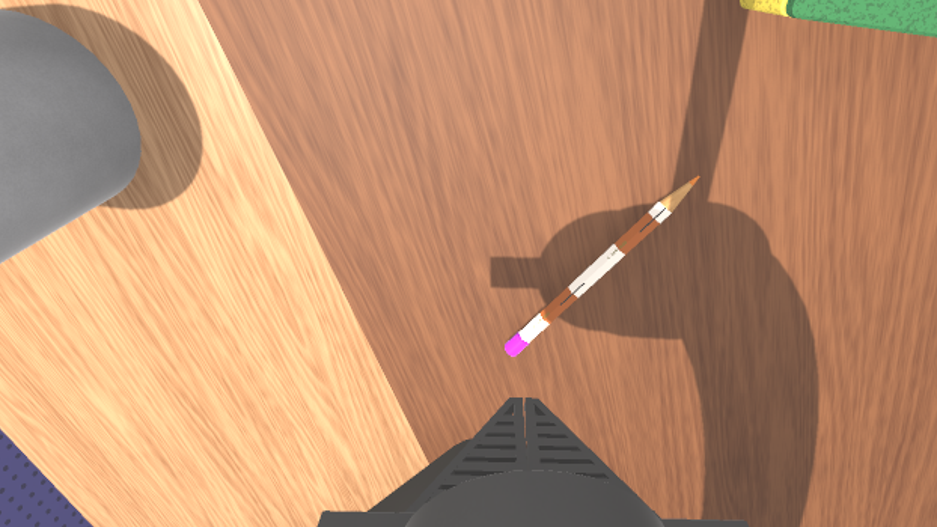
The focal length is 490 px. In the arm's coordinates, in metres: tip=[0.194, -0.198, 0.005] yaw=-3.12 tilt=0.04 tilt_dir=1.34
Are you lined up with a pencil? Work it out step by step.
Pencil: pixel (598, 268)
Spot straight below the gripper: (517, 268)
Gap right in the picture ≈ 0.036 m
Gap up in the picture ≈ 0.006 m
Picture right, in the arm's axes = (cos(yaw), sin(yaw)) = (cos(-3.12), sin(-3.12)) = (-1.000, -0.022)
Picture up, in the arm's axes = (-sin(yaw), cos(yaw)) = (0.022, -1.000)
Move = gap right × picture right + gap up × picture up = 0.036 × (-1.000, -0.022) + 0.006 × (0.022, -1.000) = (-0.036, -0.007) m
Goal = tip + move = (0.194, -0.198) + (-0.036, -0.007) = (0.158, -0.205) m
Length of the move = √((-0.036)² + (-0.007)²) = 0.037 m
Lined up (within 0.02 m)? 0.037 ≥ 0.02, so no
